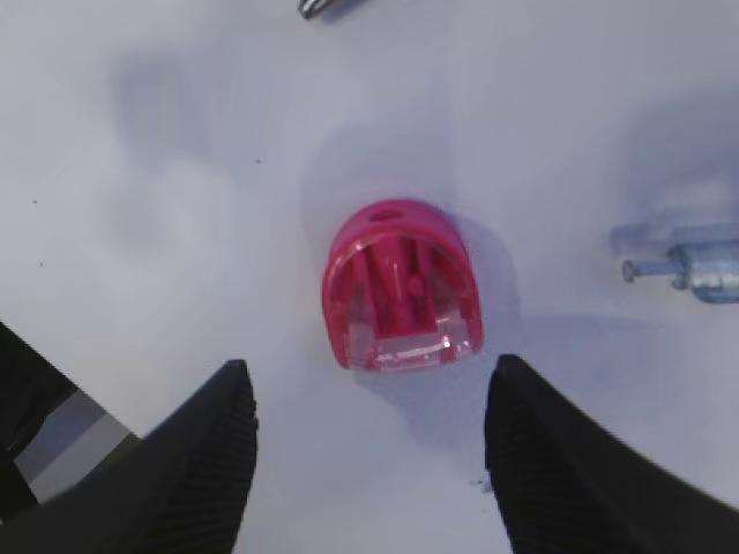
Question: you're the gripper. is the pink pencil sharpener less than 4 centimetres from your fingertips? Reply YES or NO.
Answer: YES.

